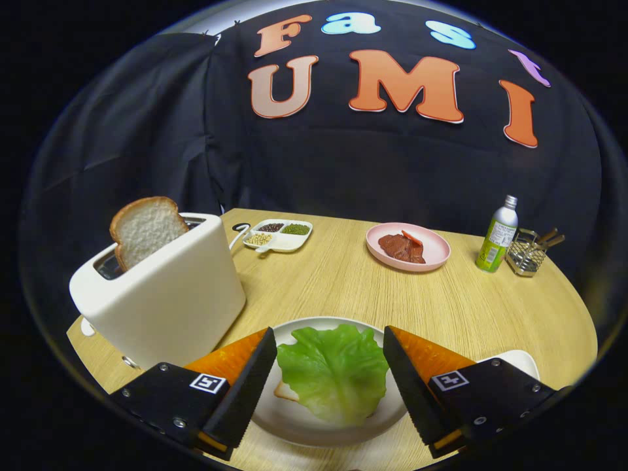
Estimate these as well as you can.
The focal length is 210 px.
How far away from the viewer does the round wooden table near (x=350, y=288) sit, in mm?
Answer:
Close to 370 millimeters.
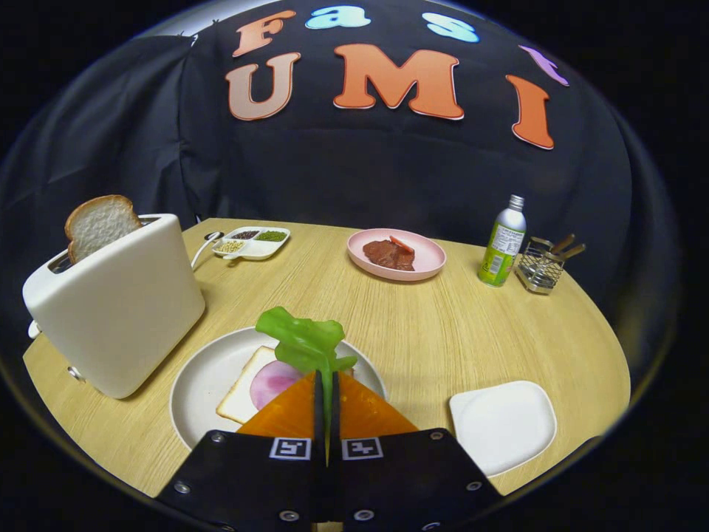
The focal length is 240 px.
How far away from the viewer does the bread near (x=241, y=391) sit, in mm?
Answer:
Close to 170 millimeters.
